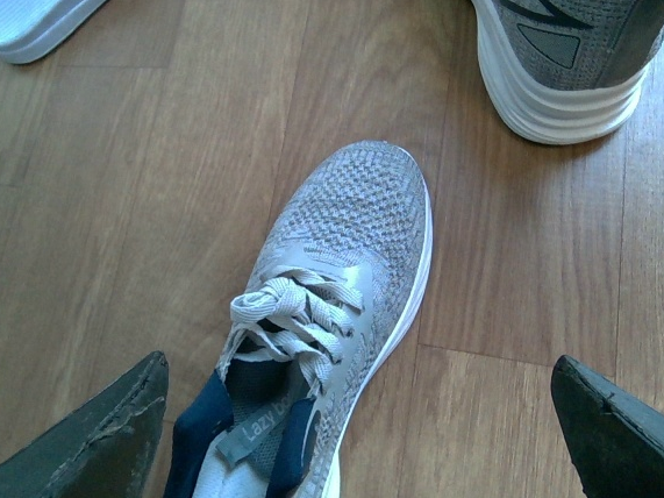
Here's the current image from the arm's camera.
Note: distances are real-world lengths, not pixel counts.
straight-line distance the point at column 30, row 73 to the point at column 557, row 38 - 40.1cm
straight-line distance the point at column 179, row 33 to the floor near column 90, row 212 - 15.8cm
straight-line distance the point at column 305, row 305 to the point at column 427, row 132 - 16.9cm
straight-line distance the point at column 348, row 169 to the point at column 419, row 324 - 10.2cm
the floor near column 90, row 212 farther than the point at column 557, row 38 by - 11.8cm
